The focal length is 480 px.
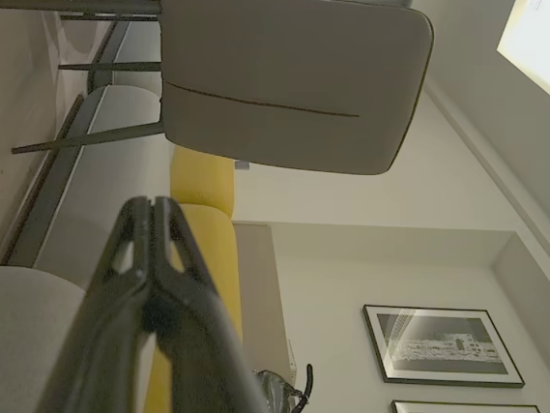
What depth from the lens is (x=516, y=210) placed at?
308.1cm

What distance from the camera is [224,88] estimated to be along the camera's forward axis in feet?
3.332

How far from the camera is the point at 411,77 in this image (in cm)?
97.1

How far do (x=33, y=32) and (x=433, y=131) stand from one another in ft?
10.102

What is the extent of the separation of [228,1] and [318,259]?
211.6 cm

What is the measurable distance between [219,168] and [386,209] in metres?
1.066

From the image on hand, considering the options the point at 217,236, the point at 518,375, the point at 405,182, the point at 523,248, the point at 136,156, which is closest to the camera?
the point at 136,156

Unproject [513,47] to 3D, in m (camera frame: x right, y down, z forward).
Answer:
(1.368, -0.933, 2.989)

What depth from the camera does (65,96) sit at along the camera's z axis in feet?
4.961

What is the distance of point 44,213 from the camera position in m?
1.135

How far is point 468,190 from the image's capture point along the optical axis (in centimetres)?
318.5

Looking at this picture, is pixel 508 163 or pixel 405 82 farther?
pixel 508 163

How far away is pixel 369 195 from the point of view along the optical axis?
3.017 m

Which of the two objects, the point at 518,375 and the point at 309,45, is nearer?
the point at 309,45

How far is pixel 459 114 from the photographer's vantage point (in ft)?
12.325

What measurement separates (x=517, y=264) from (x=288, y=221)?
1.212 m

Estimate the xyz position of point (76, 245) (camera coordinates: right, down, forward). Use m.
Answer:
(-0.472, 0.097, 1.082)
